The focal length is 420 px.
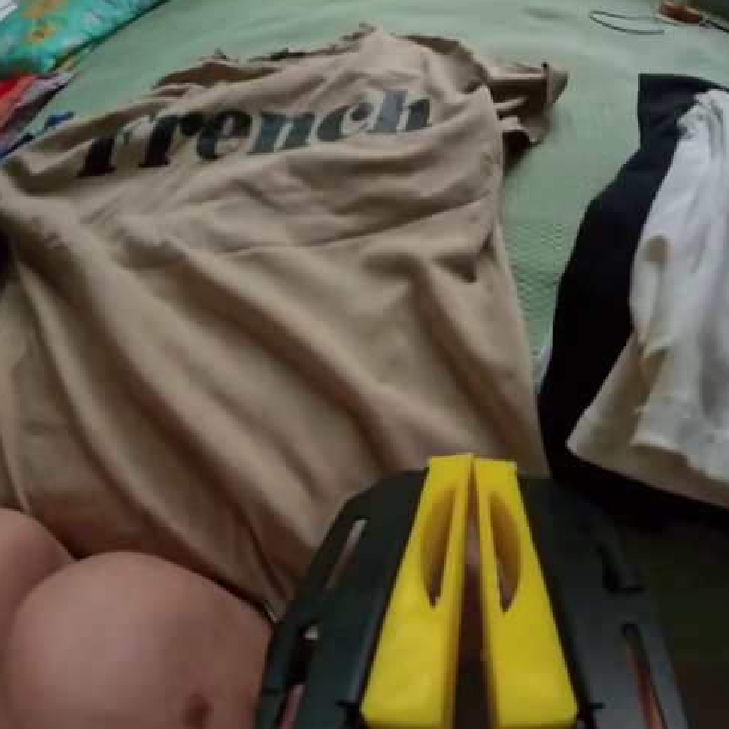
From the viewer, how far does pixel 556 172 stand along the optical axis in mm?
367

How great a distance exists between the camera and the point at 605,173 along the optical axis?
1.177ft

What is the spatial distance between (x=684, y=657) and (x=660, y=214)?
32.3 centimetres

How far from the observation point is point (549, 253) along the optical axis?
1.039 ft

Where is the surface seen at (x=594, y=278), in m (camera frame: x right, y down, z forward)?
(0.113, -0.050, 0.196)

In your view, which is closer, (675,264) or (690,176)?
(675,264)

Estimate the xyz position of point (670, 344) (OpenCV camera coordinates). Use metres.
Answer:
(0.115, -0.014, 0.136)

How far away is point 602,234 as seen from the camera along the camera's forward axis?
0.667ft

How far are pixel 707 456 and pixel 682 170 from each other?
0.17 m

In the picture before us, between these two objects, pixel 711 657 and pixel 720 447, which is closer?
pixel 720 447

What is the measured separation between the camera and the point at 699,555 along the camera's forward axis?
0.20 meters

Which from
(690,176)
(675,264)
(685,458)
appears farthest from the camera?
(690,176)

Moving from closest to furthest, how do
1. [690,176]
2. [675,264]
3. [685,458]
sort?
[685,458] < [675,264] < [690,176]

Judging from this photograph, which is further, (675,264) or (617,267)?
(617,267)

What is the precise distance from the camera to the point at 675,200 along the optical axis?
179mm

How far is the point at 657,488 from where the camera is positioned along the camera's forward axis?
0.560 ft

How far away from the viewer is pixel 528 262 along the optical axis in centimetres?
31.7

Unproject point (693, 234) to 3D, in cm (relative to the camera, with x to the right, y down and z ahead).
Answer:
(14.2, -7.0, 15.4)

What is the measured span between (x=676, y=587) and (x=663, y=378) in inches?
7.44

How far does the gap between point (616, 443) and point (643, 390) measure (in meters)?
0.03

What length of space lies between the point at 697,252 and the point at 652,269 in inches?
0.92

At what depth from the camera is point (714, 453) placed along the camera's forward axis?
0.418 feet

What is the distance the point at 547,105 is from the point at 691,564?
1.549 ft
